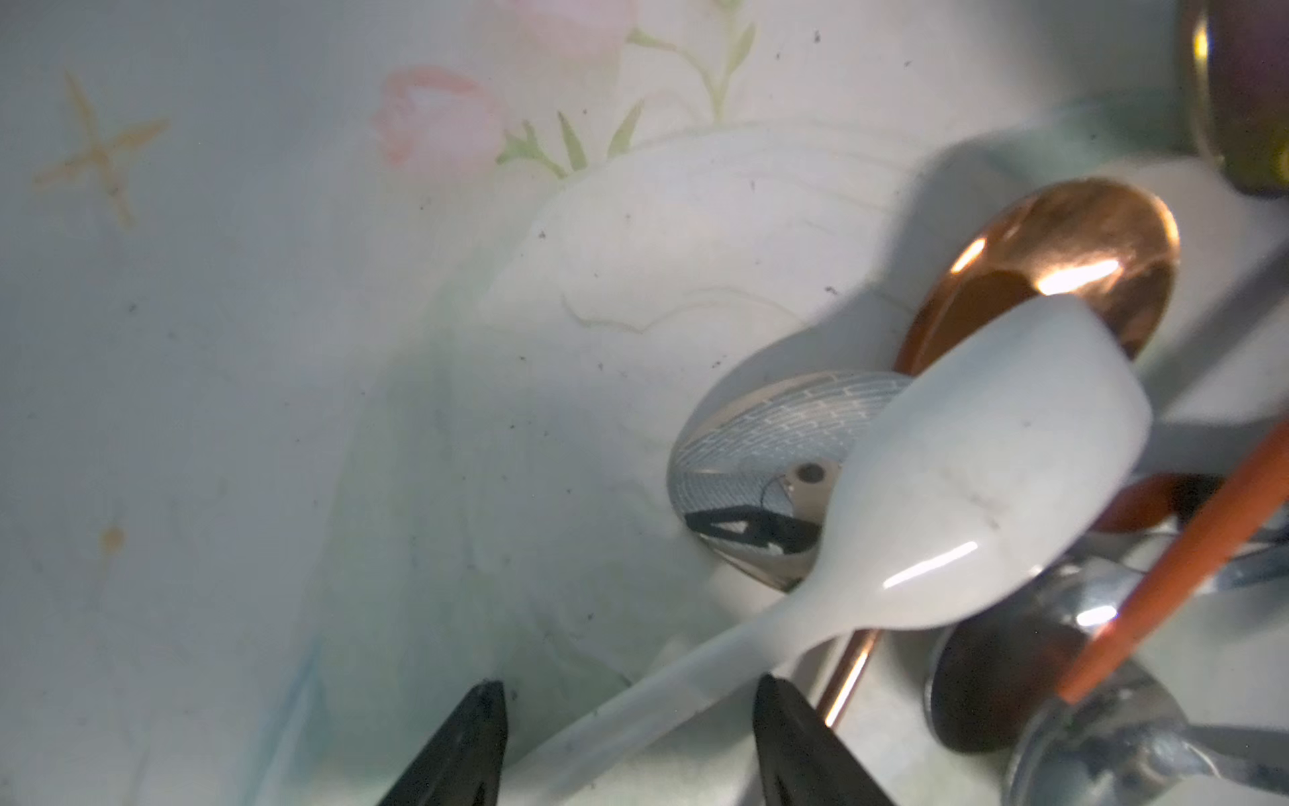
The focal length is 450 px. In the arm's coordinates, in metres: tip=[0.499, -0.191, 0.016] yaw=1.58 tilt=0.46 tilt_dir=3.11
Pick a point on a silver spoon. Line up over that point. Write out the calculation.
Silver spoon: at (1000, 659)
Going straight down, the gripper lands at: (634, 676)
Offset right in the picture ≈ 0.071 m
Offset up in the picture ≈ 0.007 m
Picture right, in the arm's axes = (cos(yaw), sin(yaw)) = (cos(1.58), sin(1.58)) = (-0.009, 1.000)
Picture up, in the arm's axes = (-sin(yaw), cos(yaw)) = (-1.000, -0.009)
Move = offset right × picture right + offset up × picture up = 0.071 × (-0.009, 1.000) + 0.007 × (-1.000, -0.009) = (-0.008, 0.071) m
New position = tip + move = (0.499, -0.191) + (-0.008, 0.071) = (0.491, -0.120) m
Length of the move = √((-0.008)² + 0.071²) = 0.071 m
Already lined up (within 0.02 m)? 0.071 ≥ 0.02, so no
